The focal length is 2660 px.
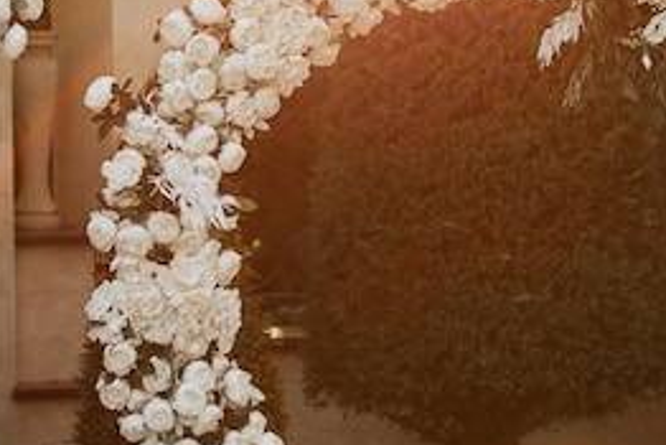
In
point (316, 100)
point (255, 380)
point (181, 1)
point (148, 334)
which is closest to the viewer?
point (148, 334)

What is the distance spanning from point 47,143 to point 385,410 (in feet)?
7.34

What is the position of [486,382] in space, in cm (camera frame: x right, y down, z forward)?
(56, 58, 969)

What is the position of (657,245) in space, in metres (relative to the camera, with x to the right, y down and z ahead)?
(1.23, 0.09, 10.08)

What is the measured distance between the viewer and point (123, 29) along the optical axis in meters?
10.9

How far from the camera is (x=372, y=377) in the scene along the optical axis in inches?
389

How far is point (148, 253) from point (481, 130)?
137 inches

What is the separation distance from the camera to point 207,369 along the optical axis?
638 cm

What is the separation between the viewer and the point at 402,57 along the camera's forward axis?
32.6 feet

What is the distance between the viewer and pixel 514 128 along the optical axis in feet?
32.2

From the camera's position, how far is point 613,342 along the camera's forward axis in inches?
388

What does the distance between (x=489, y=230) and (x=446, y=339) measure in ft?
1.43

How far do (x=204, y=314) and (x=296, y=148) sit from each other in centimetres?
830

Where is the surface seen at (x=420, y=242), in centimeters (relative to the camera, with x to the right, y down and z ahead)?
(32, 8, 983)

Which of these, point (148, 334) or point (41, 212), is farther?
point (41, 212)

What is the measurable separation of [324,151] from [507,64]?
0.84m

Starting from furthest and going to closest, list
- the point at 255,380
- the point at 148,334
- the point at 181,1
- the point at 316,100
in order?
1. the point at 316,100
2. the point at 181,1
3. the point at 255,380
4. the point at 148,334

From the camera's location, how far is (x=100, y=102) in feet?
21.2

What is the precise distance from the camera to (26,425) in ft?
35.6

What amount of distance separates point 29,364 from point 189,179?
4.67 metres

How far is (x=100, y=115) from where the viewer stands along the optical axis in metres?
6.51

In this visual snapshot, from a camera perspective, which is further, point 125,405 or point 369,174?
point 369,174

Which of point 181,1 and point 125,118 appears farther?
point 181,1
